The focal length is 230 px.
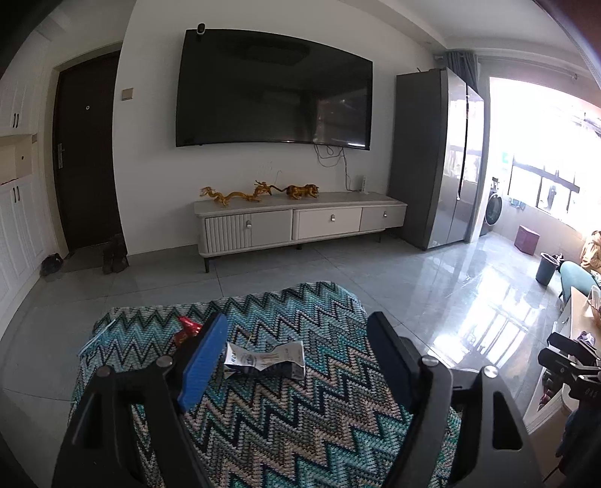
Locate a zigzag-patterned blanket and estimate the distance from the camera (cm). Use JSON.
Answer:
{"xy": [285, 413], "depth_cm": 26.9}

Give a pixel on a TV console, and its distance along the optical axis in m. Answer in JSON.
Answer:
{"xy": [300, 222], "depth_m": 1.617}

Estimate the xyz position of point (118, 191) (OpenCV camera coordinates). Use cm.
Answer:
(-123.8, -42.9, 120.1)

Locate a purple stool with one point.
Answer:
(527, 239)

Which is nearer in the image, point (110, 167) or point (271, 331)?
point (271, 331)

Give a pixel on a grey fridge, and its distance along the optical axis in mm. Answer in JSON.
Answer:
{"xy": [439, 158], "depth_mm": 1580}

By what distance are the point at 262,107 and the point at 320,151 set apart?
613 mm

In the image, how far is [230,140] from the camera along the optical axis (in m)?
1.366

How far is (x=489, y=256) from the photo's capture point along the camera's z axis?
197.9cm

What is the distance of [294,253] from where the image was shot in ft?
5.831

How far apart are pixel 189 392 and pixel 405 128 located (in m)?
2.420

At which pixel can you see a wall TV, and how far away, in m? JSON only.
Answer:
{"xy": [274, 89], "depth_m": 1.313}

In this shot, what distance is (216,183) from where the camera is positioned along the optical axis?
4.861ft

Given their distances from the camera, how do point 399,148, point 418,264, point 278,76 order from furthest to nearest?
1. point 399,148
2. point 418,264
3. point 278,76

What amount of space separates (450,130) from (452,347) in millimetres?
1697

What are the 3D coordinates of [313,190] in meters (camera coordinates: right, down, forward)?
(0.122, -0.478, 1.706)

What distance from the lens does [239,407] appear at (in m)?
0.270

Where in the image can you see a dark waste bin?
(545, 268)

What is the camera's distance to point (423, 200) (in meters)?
1.841

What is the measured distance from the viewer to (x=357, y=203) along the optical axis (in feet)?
5.792

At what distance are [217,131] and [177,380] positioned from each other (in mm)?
1562

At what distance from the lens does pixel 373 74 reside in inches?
62.80

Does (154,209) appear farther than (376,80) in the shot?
No
